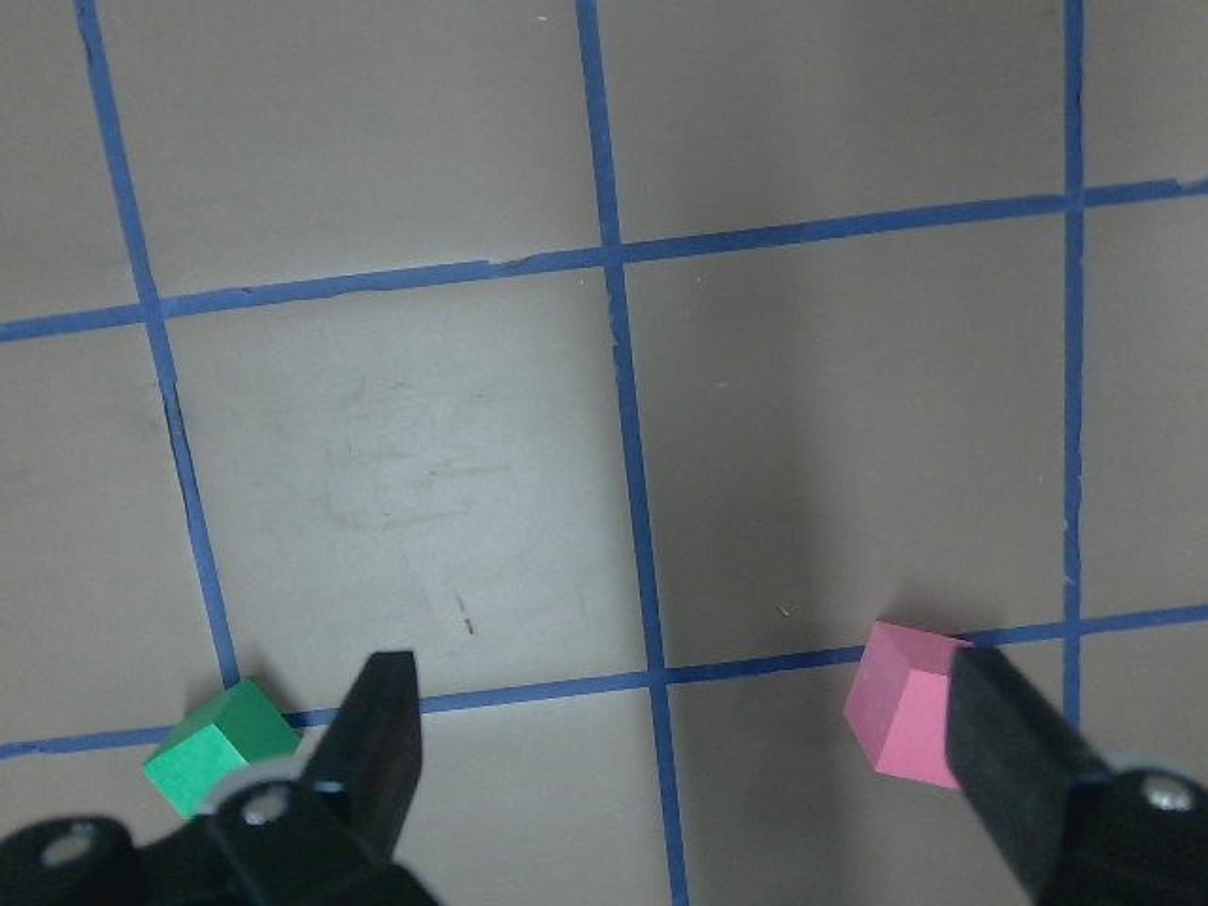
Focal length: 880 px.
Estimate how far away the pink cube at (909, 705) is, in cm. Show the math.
Real size ≈ 7.9 cm
Opposite edges: (895, 774), (925, 634)
Apparent size = √((925 − 895)² + (774 − 634)²) = 143 px
Distance from the camera = focal length × real size ÷ apparent size = 880 × 7.9 ÷ 143 = 48.6 cm
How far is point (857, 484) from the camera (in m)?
0.482
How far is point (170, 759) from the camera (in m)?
0.454
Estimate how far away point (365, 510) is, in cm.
47.8
